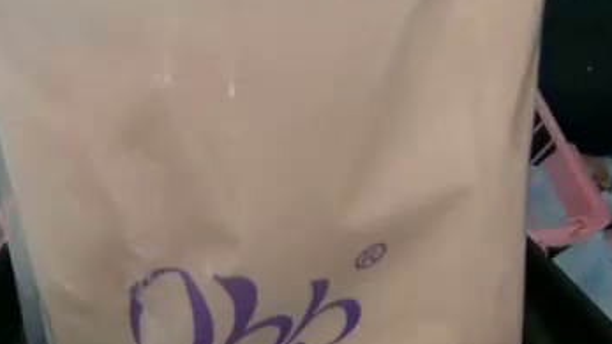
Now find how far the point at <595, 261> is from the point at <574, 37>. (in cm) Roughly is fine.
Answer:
Approximately 27 cm
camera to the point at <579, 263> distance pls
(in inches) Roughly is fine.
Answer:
Approximately 25 in
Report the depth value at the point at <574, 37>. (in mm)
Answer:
Approximately 726 mm
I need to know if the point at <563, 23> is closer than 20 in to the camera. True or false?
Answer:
False
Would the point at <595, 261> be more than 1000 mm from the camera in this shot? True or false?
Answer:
False
